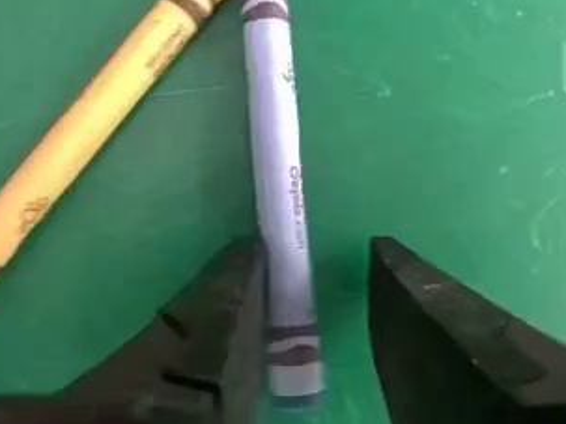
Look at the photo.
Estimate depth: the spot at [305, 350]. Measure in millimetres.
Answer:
I'd say 102 mm.
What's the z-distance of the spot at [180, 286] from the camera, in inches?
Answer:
Depth: 4.2 in.
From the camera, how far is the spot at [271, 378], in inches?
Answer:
Roughly 4.0 in from the viewpoint.
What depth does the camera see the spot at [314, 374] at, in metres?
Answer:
It's about 0.103 m away.
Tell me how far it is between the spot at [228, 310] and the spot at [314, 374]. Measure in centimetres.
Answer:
My estimate is 3.2 cm.
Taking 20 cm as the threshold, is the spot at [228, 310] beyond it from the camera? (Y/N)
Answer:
N
